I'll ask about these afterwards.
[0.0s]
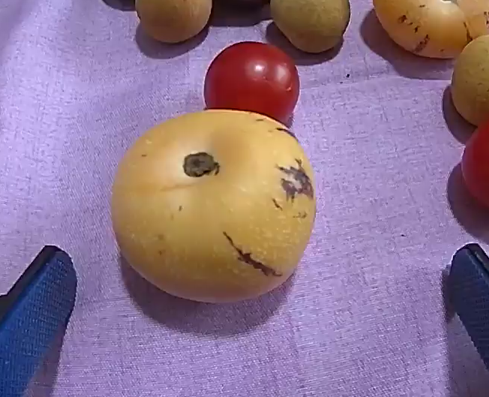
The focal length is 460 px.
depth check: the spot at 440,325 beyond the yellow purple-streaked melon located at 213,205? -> Yes.
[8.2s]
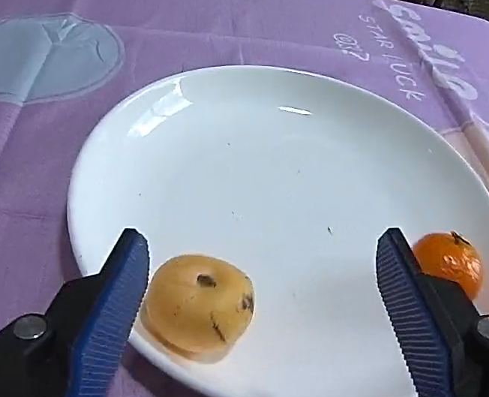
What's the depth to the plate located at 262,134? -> Approximately 329 millimeters.
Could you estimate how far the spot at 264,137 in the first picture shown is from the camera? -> Approximately 93 millimeters.
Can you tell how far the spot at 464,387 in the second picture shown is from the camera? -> Approximately 69 millimeters.
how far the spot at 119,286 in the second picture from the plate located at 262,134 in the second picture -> Approximately 238 millimeters.
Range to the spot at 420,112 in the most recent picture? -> Approximately 409 millimeters.
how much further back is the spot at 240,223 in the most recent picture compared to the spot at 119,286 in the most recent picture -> Approximately 170 millimeters.
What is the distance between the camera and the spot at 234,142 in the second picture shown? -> Approximately 319 millimeters.
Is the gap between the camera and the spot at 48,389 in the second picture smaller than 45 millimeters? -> No.
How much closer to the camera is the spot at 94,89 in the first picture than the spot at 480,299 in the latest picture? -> 85 millimeters.
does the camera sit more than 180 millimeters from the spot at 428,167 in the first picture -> No.
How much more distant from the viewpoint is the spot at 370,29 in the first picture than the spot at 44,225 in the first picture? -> Approximately 33 millimeters.
